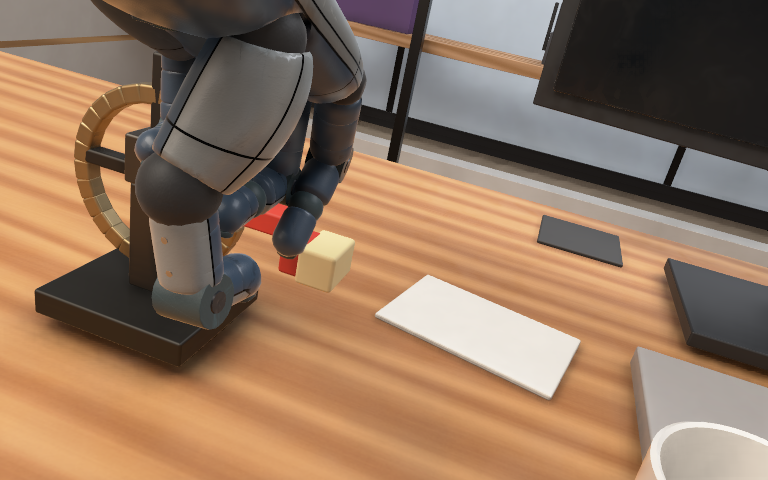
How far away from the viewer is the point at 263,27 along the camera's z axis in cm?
14.8

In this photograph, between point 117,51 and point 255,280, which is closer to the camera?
point 255,280

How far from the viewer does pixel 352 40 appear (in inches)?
7.32

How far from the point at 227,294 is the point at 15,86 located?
2.904 ft

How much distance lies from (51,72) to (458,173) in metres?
1.626

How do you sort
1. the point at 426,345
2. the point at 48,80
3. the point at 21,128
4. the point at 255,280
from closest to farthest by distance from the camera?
the point at 255,280 → the point at 426,345 → the point at 21,128 → the point at 48,80

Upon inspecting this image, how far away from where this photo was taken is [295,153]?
230 mm

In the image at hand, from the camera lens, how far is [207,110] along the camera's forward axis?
14.8 cm

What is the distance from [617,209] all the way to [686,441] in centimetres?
211.1

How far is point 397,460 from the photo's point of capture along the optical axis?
0.351 m

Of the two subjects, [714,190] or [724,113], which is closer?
[724,113]

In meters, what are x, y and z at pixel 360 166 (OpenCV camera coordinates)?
(-0.033, -0.104, 0.846)

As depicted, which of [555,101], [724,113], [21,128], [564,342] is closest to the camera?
[564,342]

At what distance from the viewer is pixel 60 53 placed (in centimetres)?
209.3

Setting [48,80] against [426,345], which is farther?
[48,80]

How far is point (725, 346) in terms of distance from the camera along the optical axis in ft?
1.716

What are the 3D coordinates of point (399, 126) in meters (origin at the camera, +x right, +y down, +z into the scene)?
(0.052, -0.379, 2.001)

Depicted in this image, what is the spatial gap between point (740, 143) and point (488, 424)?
383 millimetres

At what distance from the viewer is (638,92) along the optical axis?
0.592 m

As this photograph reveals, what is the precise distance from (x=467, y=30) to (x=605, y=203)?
871mm

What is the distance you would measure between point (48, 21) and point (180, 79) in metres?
2.186

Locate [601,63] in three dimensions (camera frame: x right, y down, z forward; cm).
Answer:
(21.8, -17.7, 60.1)

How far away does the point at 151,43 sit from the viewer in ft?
0.615
